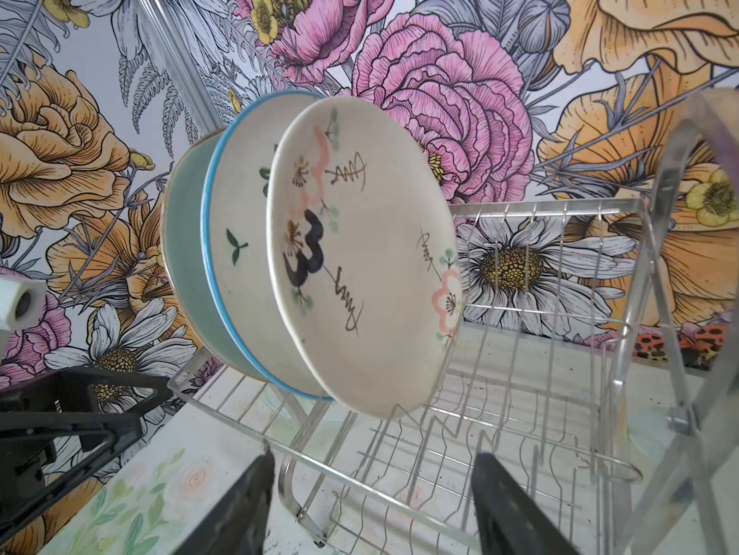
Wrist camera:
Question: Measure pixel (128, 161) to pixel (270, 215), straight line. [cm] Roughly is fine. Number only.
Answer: 67

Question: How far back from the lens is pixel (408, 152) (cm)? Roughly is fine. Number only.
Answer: 25

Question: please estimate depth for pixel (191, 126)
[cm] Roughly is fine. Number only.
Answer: 71

